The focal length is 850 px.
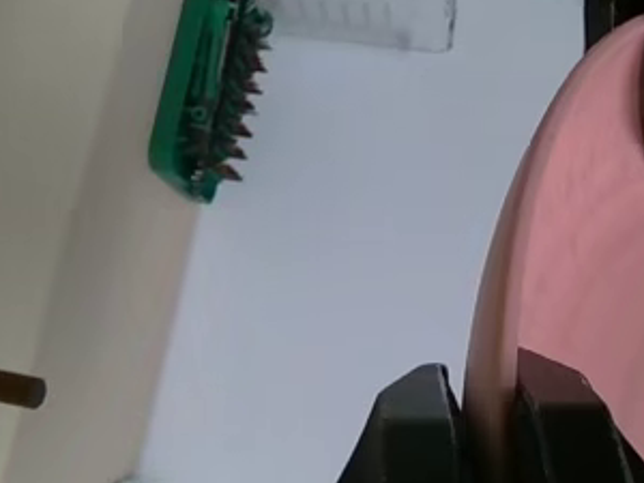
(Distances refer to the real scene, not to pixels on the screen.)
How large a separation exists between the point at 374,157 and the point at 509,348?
1.771 ft

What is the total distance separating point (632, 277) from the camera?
132 mm

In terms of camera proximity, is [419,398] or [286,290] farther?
[286,290]

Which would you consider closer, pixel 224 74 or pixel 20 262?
pixel 20 262

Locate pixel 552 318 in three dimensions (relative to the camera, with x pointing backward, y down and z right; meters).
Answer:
(-0.117, 0.011, 0.032)

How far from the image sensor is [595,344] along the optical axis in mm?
123

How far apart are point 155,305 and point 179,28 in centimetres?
17.6

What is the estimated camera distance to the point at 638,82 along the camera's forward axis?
12.5cm

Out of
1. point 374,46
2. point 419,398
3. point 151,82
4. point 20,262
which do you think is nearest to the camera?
point 419,398

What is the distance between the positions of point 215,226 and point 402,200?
0.134m

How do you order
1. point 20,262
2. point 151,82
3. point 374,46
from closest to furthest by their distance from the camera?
point 20,262
point 151,82
point 374,46

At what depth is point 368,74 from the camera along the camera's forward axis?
628mm

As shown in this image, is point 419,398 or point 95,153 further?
point 95,153

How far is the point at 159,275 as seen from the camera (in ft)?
1.837

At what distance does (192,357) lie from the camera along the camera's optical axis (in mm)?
598

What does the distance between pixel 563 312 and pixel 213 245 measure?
0.505m

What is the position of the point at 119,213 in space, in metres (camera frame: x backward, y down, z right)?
(-0.474, -0.015, -0.110)

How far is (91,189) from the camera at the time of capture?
431mm

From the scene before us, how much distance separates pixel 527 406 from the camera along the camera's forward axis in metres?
0.074

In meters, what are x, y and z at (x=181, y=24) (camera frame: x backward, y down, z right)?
(-0.513, -0.126, -0.081)

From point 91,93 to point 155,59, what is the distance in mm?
83

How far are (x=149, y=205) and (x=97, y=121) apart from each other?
104mm

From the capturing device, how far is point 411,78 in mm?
625
